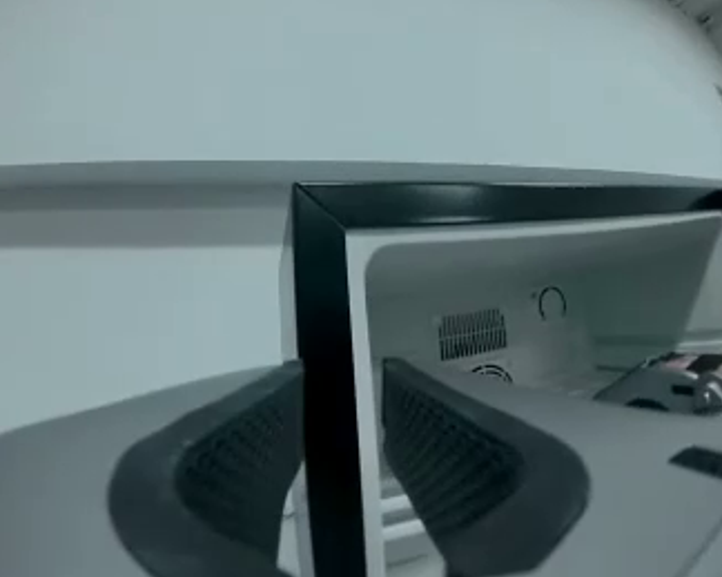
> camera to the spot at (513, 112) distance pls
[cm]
85.8 centimeters
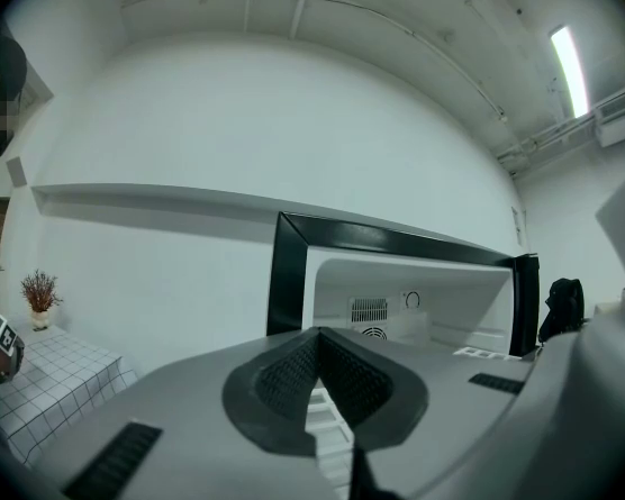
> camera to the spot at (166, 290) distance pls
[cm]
60.0 centimeters
